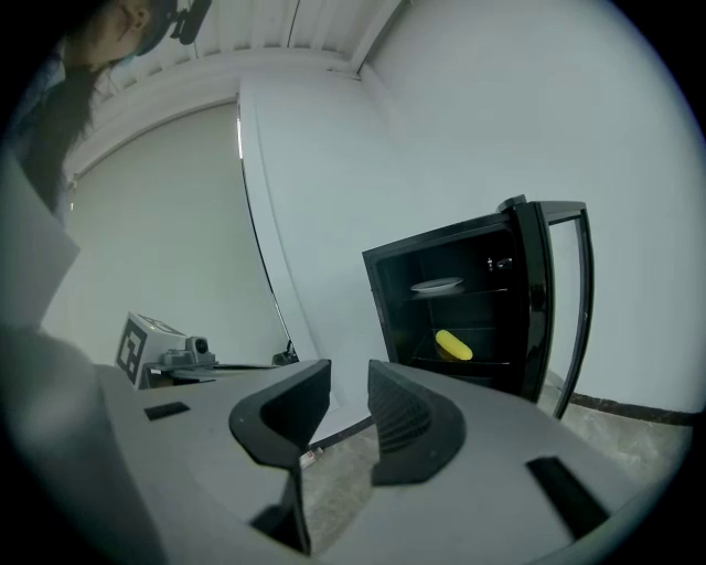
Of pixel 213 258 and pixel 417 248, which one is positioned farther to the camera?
pixel 213 258

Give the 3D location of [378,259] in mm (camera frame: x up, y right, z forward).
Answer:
(53, 66, 435)

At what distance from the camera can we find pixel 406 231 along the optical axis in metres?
0.991

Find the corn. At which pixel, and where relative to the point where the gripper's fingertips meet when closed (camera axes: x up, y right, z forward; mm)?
(455, 344), offset (-151, 324, 350)

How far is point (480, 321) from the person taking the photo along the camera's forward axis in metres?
0.557

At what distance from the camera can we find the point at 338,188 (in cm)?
84.1

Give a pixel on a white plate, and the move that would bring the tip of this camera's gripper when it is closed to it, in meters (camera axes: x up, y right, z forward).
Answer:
(438,286), offset (0.032, 0.279, 0.395)

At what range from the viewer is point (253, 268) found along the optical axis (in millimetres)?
917

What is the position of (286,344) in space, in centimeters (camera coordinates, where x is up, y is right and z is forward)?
(-41.2, -42.7, 97.4)

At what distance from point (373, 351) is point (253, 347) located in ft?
2.388

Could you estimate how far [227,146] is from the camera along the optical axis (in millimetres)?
808

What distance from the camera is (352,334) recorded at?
2.815ft

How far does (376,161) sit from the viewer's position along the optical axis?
0.930 metres

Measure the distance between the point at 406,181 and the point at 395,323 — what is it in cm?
98.6

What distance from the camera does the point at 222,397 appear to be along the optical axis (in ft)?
0.133

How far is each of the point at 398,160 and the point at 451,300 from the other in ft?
3.236

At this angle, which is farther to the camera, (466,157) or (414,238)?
(466,157)

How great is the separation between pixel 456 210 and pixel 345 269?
2.384 ft

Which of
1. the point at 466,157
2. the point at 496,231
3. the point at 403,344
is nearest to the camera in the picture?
the point at 496,231
